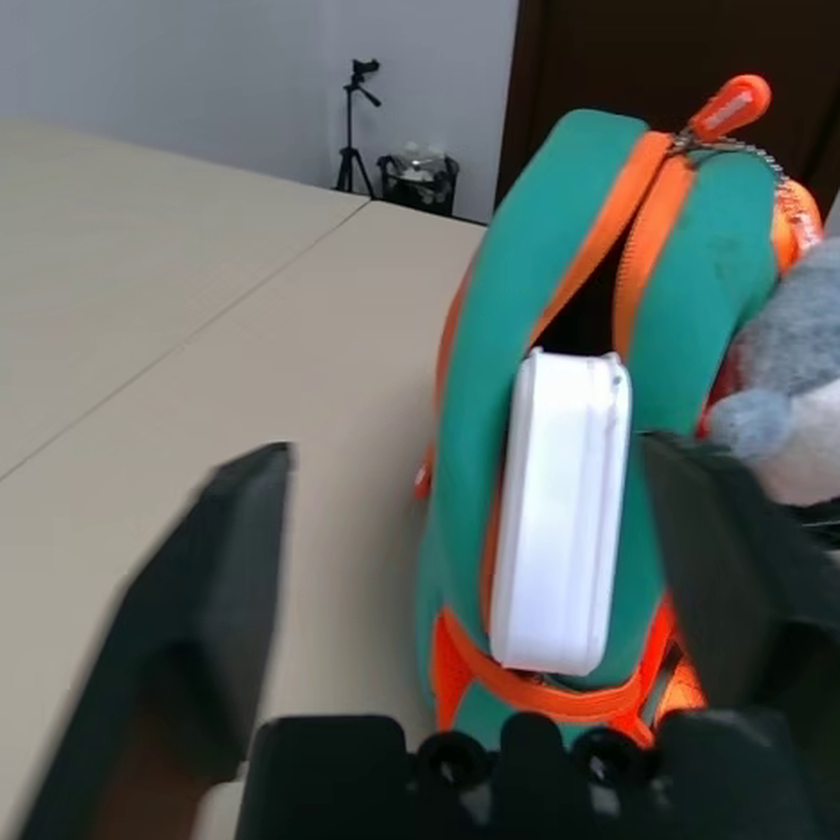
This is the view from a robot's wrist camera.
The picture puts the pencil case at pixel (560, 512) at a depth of 183 mm.
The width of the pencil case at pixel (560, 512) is 30 mm.
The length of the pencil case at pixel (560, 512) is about 87 mm.
